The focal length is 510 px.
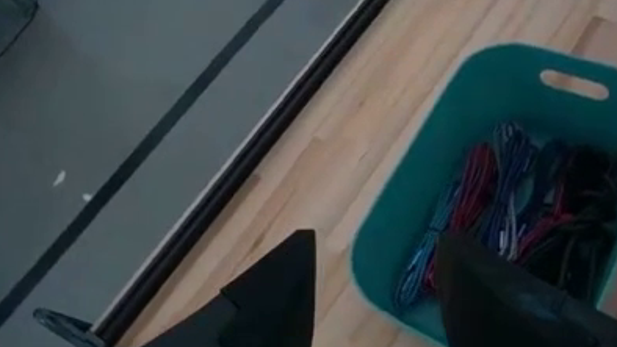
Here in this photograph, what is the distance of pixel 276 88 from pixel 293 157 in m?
1.22

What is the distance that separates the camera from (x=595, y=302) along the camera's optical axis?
1.206ft

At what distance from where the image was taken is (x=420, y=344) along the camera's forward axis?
0.47m

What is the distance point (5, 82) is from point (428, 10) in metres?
2.21

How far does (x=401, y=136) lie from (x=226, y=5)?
5.630 feet

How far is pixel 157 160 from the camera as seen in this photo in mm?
1801

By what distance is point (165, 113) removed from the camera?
190.5 centimetres

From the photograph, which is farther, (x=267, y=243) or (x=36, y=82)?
(x=36, y=82)

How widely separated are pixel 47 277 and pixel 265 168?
4.542 ft

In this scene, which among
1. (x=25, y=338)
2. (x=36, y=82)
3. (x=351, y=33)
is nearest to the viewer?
(x=351, y=33)

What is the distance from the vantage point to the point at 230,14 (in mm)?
2068

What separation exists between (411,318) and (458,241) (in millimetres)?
397

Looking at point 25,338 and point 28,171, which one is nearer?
point 25,338

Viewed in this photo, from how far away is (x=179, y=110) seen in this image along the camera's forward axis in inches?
74.28

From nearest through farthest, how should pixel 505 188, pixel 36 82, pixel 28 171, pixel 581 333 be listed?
pixel 581 333 < pixel 505 188 < pixel 28 171 < pixel 36 82

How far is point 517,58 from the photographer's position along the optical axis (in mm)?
458

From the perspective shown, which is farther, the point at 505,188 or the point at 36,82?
the point at 36,82

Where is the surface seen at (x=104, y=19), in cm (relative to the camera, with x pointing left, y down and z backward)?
(90.9, -69.0, -230.6)

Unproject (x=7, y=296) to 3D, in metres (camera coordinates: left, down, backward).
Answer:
(0.984, 0.402, -1.706)

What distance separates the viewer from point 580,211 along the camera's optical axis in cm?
43.0

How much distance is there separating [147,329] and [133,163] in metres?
1.36

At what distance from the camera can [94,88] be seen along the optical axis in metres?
2.09

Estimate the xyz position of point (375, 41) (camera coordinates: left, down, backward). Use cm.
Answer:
(-8.9, -17.5, -66.4)
